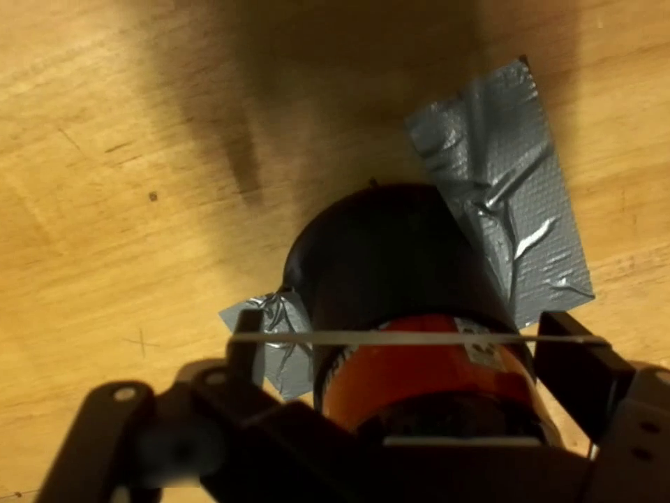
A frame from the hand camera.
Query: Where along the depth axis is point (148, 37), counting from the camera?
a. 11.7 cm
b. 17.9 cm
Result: b. 17.9 cm
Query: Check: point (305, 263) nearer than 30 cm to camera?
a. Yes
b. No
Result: a. Yes
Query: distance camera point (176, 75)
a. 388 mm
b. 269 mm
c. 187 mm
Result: c. 187 mm
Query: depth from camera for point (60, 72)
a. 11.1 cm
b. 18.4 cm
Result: b. 18.4 cm
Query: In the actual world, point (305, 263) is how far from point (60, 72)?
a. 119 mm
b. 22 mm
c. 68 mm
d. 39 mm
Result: a. 119 mm
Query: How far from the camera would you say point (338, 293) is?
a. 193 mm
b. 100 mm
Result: a. 193 mm
